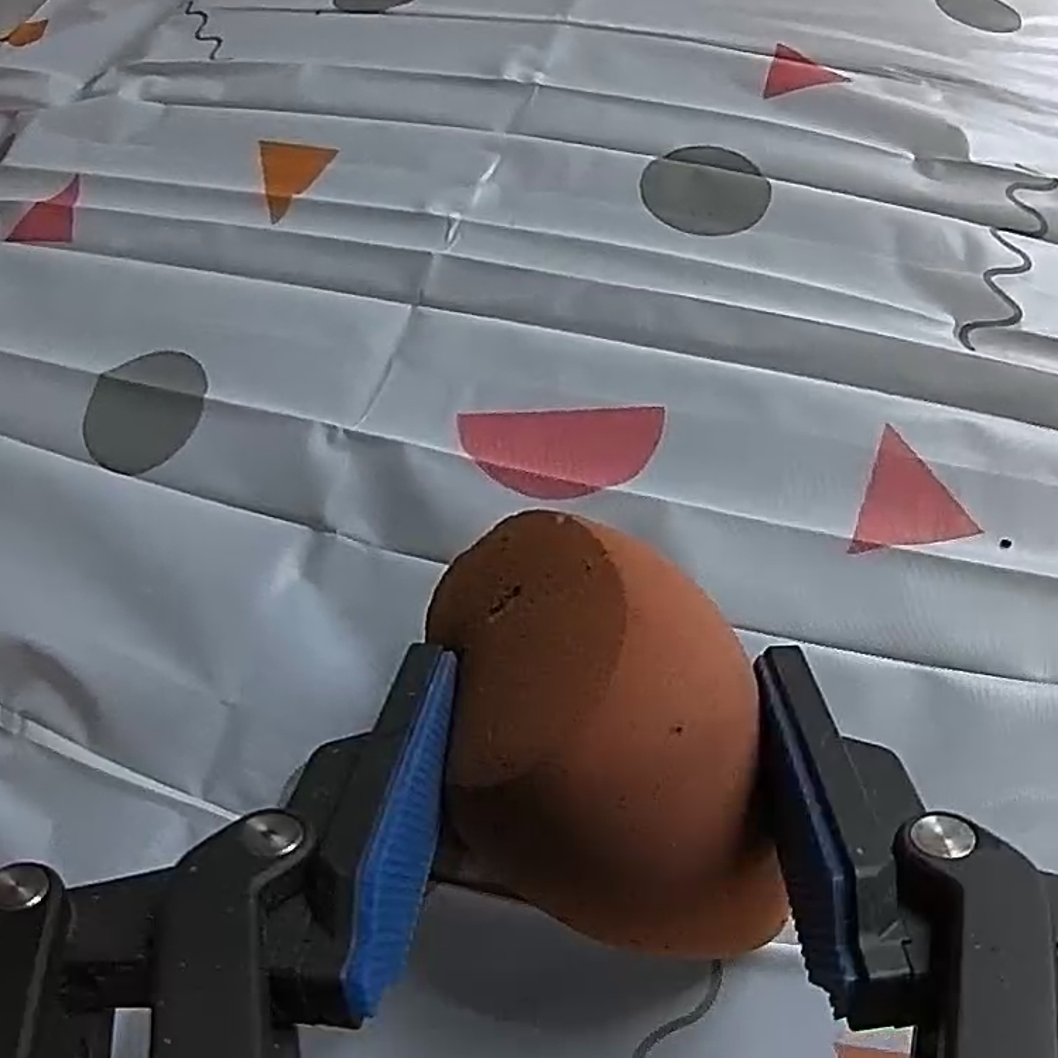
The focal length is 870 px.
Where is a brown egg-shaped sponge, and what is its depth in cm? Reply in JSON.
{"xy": [609, 714], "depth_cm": 9.6}
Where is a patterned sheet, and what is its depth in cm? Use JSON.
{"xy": [750, 92], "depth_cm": 21.9}
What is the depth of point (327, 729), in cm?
13.2
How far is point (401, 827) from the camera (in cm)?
8.5
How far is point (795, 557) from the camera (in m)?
0.148
